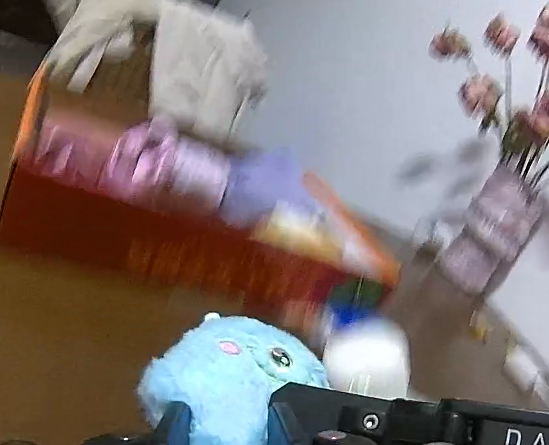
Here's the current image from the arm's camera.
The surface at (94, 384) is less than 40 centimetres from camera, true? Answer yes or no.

yes

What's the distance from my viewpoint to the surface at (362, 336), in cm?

About 34.3 centimetres.

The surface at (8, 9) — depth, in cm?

Roughly 380.1 centimetres.

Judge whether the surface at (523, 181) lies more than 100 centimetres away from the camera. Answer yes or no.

no

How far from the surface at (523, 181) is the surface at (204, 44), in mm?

It comes to 800 millimetres.

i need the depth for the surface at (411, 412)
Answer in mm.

135 millimetres or so.

